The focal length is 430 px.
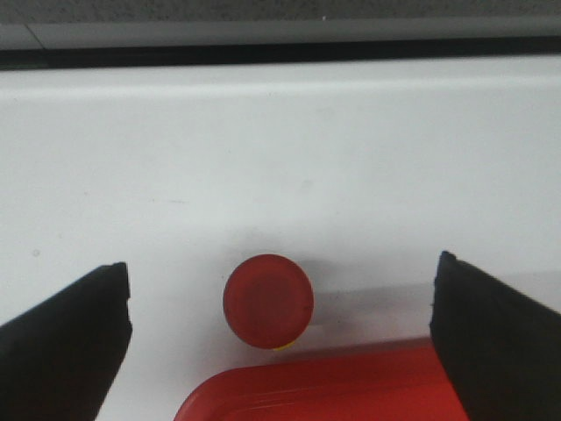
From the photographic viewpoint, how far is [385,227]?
0.27 meters

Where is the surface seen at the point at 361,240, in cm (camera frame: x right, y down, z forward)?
(5.0, 3.1, 27.0)

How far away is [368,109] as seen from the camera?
0.29 m

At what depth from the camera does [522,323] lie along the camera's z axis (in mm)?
72

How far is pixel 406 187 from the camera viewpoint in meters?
0.28

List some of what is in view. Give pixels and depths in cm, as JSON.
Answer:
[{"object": "small red-capped mushroom push button", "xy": [268, 301], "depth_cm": 18.2}]

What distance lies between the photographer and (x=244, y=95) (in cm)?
28.8

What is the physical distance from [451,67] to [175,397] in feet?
0.91

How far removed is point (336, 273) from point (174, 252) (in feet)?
0.32

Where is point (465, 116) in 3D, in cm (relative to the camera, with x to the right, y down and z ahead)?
(12.7, -5.1, 29.7)

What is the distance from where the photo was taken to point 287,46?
29.5cm

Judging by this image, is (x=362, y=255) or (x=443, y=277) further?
(x=362, y=255)

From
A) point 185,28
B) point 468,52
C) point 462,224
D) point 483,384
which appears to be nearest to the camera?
point 483,384

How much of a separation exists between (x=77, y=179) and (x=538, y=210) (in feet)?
0.97

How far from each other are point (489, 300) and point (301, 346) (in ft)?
0.61

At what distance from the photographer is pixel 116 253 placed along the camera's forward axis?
0.26m

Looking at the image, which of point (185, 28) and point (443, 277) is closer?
point (443, 277)

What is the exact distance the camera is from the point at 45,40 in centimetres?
26.2
